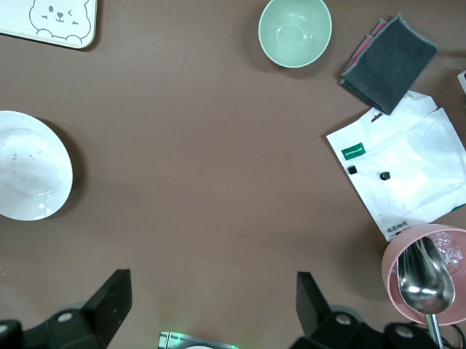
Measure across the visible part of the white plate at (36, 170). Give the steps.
Actual span ≈ 20.7 cm
Edges: (36, 118), (36, 219)
Apparent span = 219 - 118 = 101 px
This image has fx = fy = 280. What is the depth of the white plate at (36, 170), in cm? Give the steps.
Depth = focal length × actual span / apparent span = 280 × 20.7 / 101 = 57.4 cm
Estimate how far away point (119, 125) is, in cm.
56.0
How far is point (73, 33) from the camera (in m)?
0.521
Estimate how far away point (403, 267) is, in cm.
55.5
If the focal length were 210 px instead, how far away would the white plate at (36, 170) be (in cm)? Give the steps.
Depth = focal length × actual span / apparent span = 210 × 20.7 / 101 = 43.0 cm
